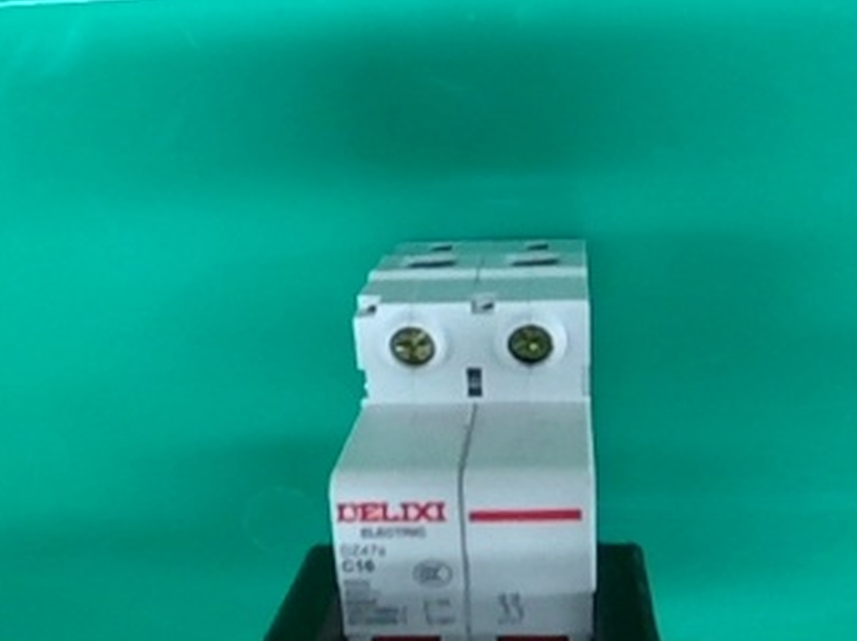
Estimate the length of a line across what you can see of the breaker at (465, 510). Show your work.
Real span ≈ 3.5 cm
Opposite edges: (334, 513), (594, 509)
Span in pixels = √((594 - 334)² + (513 - 509)²) = 260 px
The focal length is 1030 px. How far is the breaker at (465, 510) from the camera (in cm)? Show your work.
Distance from the camera = focal length · real span / span in pixels = 1030 · 3.5 / 260 = 13.9 cm
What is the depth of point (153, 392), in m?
0.21
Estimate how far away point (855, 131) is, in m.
0.19
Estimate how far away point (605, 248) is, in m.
0.20
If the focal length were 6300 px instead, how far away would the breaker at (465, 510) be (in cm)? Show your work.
Distance from the camera = focal length · real span / span in pixels = 6300 · 3.5 / 260 = 84.8 cm
